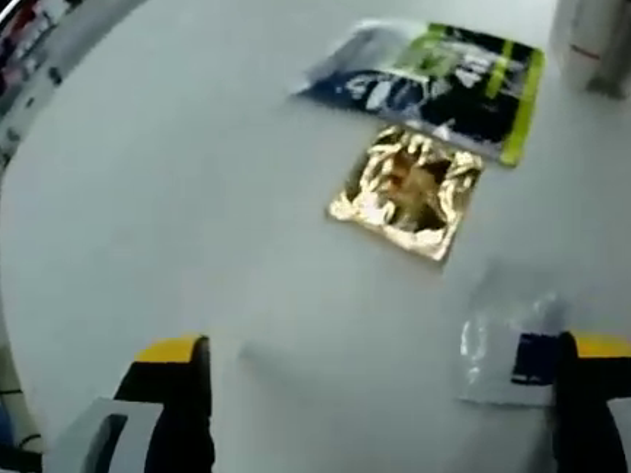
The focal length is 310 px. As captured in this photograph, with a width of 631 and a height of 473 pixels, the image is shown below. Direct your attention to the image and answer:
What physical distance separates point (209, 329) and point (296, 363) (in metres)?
0.051

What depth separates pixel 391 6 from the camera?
8.82 inches

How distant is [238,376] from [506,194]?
0.520ft

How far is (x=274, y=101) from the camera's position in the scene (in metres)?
0.202

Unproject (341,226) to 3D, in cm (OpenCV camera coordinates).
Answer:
(1.3, -0.5, 15.0)

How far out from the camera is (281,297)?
145mm

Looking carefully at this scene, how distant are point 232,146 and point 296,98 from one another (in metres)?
0.054

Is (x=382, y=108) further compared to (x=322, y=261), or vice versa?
(x=382, y=108)

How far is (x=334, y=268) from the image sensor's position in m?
0.143

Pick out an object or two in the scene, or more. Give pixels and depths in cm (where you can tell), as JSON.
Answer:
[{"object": "green-black pouch", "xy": [439, 89], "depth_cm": 16.3}, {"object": "gold sachet", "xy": [405, 191], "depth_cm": 14.6}, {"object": "small clear packet", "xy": [507, 351]}]

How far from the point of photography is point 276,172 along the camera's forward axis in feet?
0.575

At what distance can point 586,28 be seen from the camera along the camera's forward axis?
0.315ft

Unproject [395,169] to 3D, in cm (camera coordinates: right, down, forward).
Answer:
(4.1, -3.4, 15.3)

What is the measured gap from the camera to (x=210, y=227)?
0.174 metres

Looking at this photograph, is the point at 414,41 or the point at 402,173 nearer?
the point at 402,173

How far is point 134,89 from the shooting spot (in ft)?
0.980

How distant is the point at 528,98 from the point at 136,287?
27.7 cm

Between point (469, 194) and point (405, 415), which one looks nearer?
point (405, 415)
